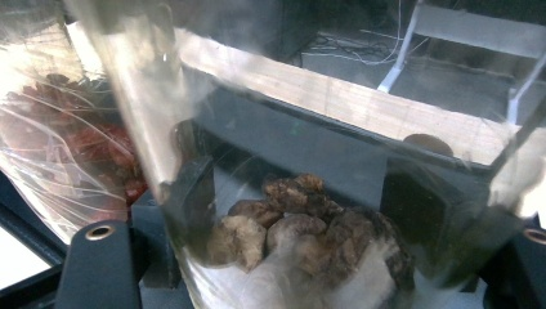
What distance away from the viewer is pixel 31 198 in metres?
0.106

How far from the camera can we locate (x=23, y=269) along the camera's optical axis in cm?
15.8

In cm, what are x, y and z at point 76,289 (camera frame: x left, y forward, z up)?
(3.4, 4.8, -2.3)

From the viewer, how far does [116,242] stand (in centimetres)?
6.1

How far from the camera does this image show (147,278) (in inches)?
2.86

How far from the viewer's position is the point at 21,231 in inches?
6.32

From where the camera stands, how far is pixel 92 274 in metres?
0.051

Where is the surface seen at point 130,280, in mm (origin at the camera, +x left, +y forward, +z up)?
(26, 51, -23)

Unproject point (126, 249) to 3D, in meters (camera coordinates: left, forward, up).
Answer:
(0.031, 0.059, -0.020)

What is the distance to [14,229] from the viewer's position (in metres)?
0.161

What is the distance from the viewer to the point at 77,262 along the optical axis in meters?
0.054

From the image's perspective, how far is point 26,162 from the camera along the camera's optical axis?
92mm
